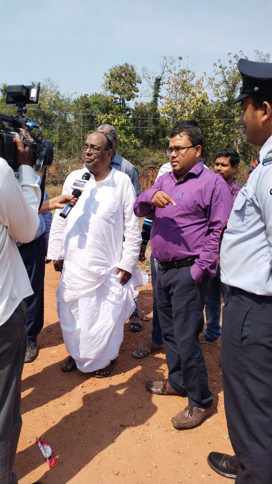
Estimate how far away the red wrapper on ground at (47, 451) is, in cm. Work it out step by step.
Opposite edges: (38, 437), (54, 466)
Real size: about 23.1 cm
Size in pixels = sqrt((54 - 38)^2 + (466 - 437)^2) = 33 px
Focal length: about 350 px
Distance = focal length * real size / size in pixels = 350 * 23.1 / 33 = 245.0 cm
